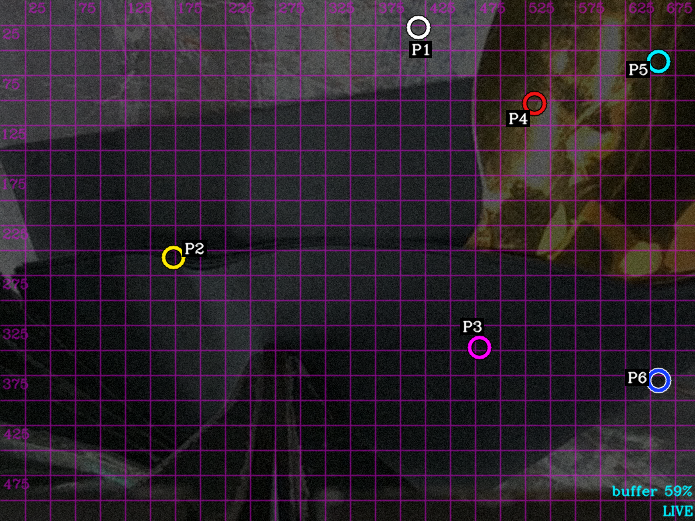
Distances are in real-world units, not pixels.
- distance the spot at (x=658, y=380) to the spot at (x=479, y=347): 2.7 centimeters.
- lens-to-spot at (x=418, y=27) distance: 10.3 centimeters.
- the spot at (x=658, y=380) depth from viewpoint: 9.6 centimeters.
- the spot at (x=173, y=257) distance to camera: 15.0 centimeters.
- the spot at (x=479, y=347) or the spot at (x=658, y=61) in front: The spot at (x=658, y=61).
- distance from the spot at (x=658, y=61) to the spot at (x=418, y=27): 3.4 centimeters.
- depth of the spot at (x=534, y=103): 9.6 centimeters.
